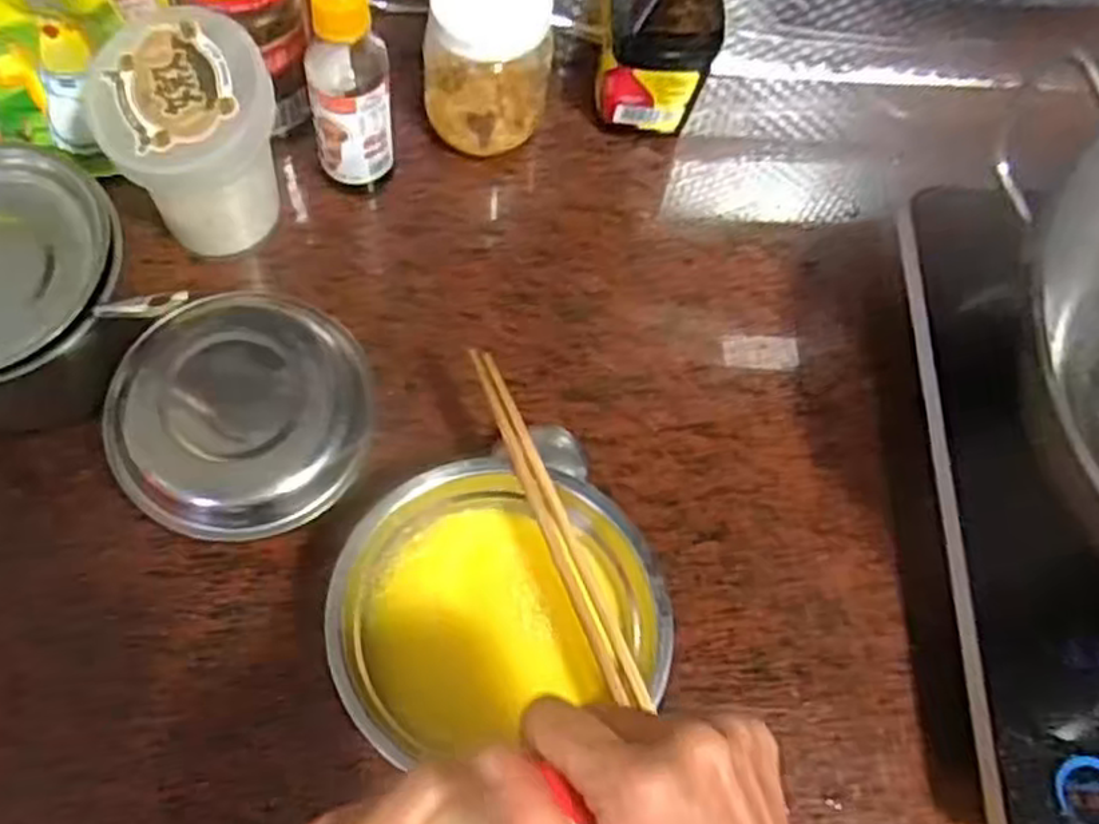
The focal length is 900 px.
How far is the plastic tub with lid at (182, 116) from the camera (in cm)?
54.9
